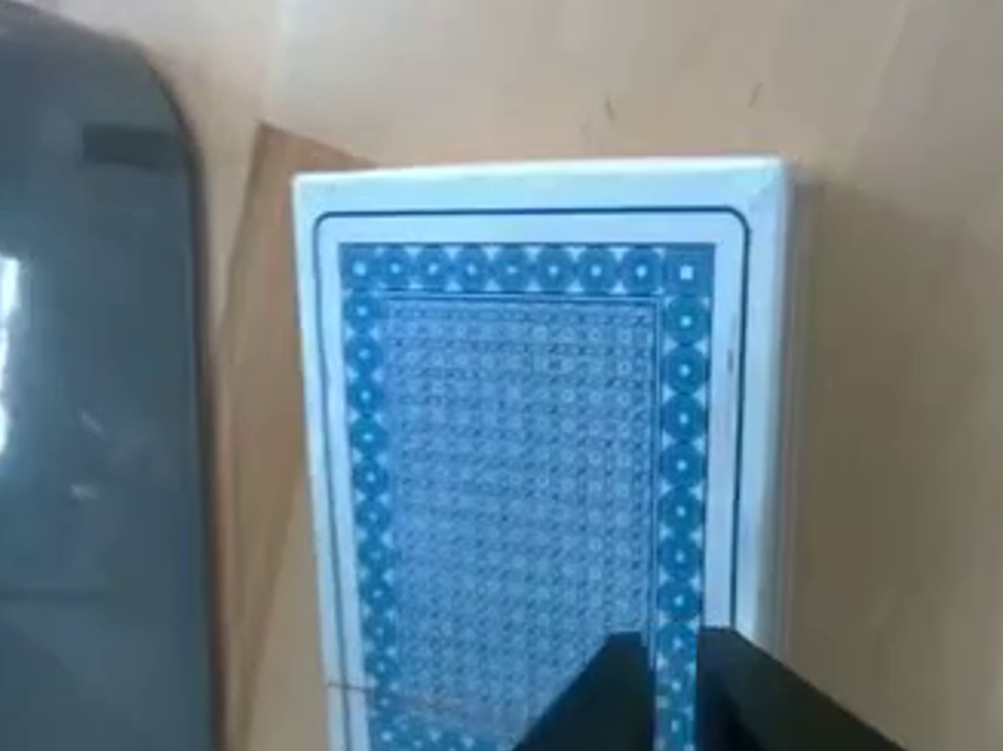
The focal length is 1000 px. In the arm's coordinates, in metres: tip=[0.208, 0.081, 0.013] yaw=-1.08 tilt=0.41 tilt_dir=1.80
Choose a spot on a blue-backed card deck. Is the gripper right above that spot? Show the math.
Blue-backed card deck: at (547, 461)
Going straight down, the gripper lands at: (710, 627)
Error right in the image ≈ -0.022 m
Error up in the image ≈ 0.018 m
Image right, in the arm's axes = (cos(yaw), sin(yaw)) = (cos(-1.08), sin(-1.08)) = (0.471, -0.882)
Image up, in the arm's axes = (-sin(yaw), cos(yaw)) = (0.882, 0.471)
Move = error right × image right + error up × image up = -0.022 × (0.471, -0.882) + 0.018 × (0.882, 0.471) = (0.006, 0.028) m
Target = tip + move = (0.208, 0.081) + (0.006, 0.028) = (0.214, 0.109) m
Distance to move = √(0.006² + 0.028²) = 0.029 m
Lined up (within 0.02 m)? 0.029 ≥ 0.02, so no
